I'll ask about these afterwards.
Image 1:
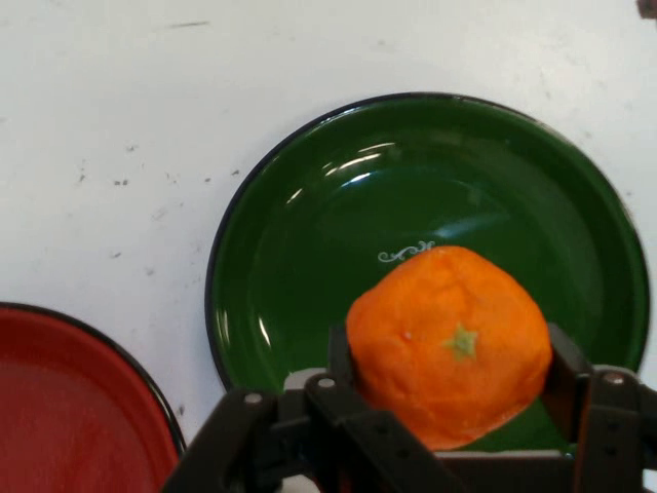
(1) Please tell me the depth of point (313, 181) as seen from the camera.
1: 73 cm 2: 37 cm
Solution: 2
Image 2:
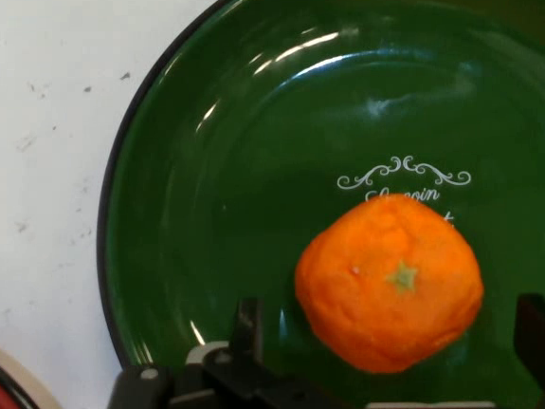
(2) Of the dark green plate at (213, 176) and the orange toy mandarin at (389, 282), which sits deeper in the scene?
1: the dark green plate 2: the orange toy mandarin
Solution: 1
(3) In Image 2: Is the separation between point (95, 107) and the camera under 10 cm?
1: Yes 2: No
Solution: 2
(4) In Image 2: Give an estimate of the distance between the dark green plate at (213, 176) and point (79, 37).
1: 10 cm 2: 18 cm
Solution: 1
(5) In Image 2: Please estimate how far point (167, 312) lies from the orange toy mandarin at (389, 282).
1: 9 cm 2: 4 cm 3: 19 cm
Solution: 1
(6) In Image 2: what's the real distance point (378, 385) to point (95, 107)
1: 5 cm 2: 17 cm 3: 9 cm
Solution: 2
